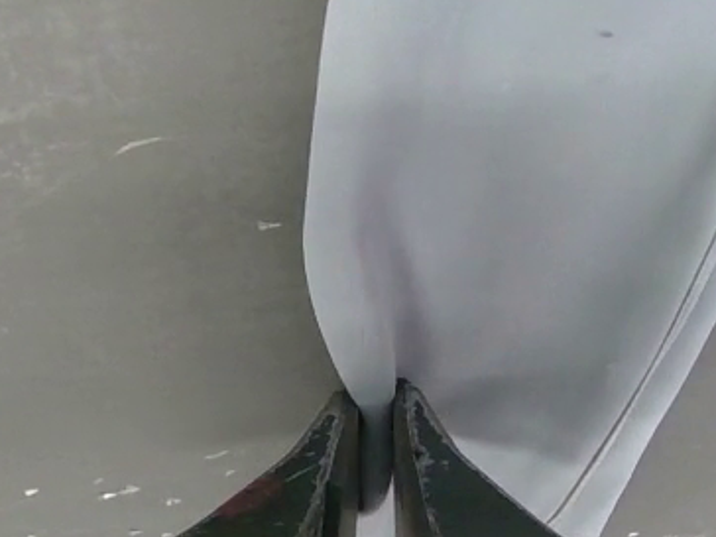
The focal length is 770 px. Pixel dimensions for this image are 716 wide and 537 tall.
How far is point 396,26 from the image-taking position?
116 mm

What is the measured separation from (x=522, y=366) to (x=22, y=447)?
9.6 centimetres

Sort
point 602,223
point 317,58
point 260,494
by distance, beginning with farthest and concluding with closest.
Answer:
point 602,223
point 317,58
point 260,494

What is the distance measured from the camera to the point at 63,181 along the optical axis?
121 mm

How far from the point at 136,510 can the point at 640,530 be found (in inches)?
4.64

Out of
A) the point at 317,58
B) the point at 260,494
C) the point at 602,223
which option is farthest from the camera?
the point at 602,223

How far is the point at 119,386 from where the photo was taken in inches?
5.52

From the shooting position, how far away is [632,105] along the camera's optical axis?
0.127 meters

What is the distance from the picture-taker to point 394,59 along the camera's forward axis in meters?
0.118

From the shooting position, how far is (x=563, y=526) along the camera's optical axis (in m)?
0.174

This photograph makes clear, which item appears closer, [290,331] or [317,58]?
[317,58]

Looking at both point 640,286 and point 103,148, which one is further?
point 640,286

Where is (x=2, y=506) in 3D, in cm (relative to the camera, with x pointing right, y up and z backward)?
(-6.9, -4.6, -15.0)

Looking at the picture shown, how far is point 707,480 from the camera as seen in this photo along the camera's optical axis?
17.7 centimetres

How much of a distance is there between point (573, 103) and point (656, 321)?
0.051m

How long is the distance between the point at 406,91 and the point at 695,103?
1.95 inches

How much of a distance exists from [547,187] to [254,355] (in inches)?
2.37

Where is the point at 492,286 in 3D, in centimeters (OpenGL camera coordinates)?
(2.5, -0.3, -14.1)

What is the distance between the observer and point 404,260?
13.6 cm

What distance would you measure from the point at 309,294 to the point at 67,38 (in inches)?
2.18

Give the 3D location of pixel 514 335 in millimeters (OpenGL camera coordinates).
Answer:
(30, -13, -147)

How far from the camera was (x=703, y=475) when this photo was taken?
17.6cm

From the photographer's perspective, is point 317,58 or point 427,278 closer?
point 317,58
